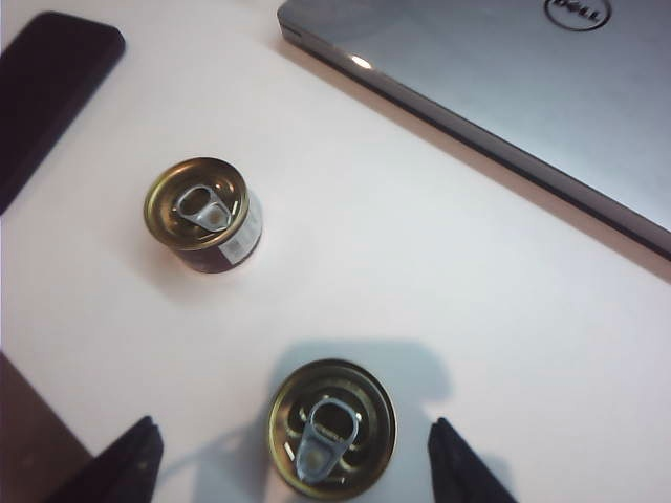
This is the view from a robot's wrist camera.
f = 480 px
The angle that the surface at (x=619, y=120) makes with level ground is 1°.
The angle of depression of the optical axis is 65°.
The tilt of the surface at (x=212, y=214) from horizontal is 2°.
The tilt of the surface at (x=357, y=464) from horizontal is 2°.
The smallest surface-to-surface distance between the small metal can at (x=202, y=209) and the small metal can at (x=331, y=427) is 3.0 in.
